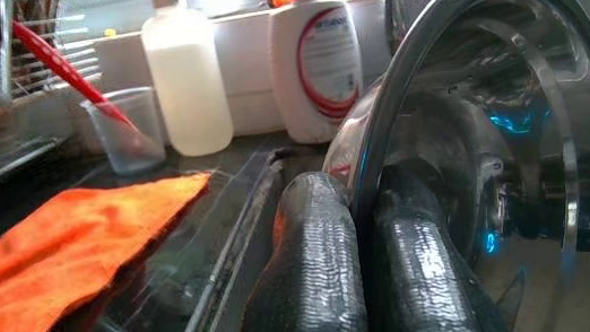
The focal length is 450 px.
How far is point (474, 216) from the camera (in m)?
0.174
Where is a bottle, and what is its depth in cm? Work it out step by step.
Location: (314, 43)
Endpoints: (270, 38), (356, 35)
Size in pixels = sqrt((356 - 270)**2 + (38 - 35)**2) = 86 px
Physical size ~ 8.3 cm
Depth = focal length * physical size / size in pixels = 450 * 8.3 / 86 = 43.4 cm
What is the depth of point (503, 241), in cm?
17.7
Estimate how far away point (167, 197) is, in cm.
36.1
